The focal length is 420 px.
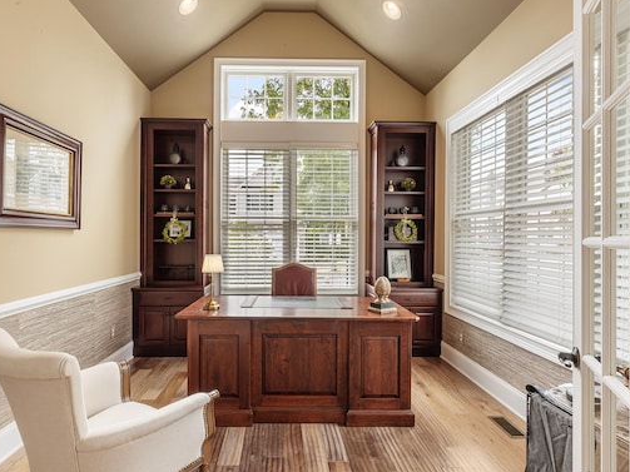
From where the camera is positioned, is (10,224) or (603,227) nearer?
(603,227)

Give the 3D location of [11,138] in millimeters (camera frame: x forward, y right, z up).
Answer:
(2317, -1742, 562)

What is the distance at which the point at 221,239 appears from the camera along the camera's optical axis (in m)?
4.90

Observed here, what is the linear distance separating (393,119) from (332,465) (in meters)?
3.94

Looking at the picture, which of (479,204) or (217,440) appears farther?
(479,204)

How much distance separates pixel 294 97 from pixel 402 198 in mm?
1778

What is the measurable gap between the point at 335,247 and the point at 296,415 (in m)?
2.46

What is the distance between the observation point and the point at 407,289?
454 cm

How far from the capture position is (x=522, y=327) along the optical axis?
123 inches

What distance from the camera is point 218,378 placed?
2806mm

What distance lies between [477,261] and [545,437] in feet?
7.40

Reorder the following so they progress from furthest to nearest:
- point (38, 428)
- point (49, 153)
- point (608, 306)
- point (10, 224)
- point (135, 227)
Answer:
point (135, 227), point (49, 153), point (10, 224), point (38, 428), point (608, 306)

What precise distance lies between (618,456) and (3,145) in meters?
2.90

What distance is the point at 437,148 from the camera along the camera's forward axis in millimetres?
4774

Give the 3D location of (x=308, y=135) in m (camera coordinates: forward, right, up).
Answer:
(5.00, -0.08, 1.19)

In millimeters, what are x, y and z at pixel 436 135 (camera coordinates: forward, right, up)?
(4807, 1350, 1120)

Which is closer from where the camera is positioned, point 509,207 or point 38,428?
point 38,428

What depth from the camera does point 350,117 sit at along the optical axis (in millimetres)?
5132

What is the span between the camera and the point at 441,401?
334cm

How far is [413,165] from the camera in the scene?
5.07 m

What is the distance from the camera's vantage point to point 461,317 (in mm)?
4093

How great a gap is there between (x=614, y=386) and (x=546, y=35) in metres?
2.62

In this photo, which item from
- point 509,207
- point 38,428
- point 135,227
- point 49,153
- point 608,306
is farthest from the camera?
point 135,227
